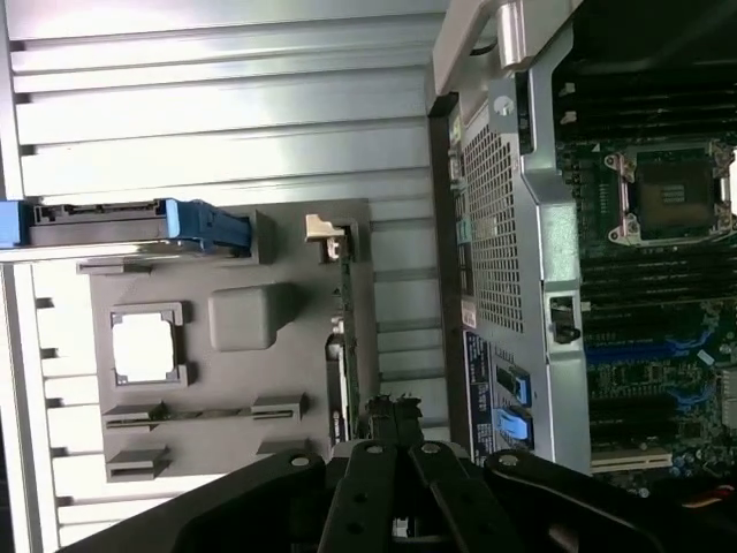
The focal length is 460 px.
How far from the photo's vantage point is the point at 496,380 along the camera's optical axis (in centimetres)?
33.5

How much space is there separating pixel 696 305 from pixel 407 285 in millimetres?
221

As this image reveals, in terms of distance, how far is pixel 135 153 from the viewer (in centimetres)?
35.5

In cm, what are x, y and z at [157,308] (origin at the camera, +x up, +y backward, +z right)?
(-2.0, -34.0, -15.8)

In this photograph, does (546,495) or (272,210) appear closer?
(546,495)

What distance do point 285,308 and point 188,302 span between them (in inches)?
3.89

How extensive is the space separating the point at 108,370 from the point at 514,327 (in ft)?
0.990

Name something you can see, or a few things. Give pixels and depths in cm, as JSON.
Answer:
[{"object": "gpu", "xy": [341, 345], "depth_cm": 28.3}]

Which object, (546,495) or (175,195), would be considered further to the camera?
(175,195)

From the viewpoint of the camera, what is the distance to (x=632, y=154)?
33.7 cm

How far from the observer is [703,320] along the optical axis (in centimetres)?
34.3

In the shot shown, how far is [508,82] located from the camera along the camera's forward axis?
0.665 ft

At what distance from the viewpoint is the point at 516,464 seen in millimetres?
101

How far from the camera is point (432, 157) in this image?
0.341 meters

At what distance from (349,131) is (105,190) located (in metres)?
0.198

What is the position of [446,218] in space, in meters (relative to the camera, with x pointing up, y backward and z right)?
(0.048, -0.340, 0.059)

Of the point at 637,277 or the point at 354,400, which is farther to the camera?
the point at 637,277

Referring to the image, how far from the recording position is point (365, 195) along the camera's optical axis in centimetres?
35.6
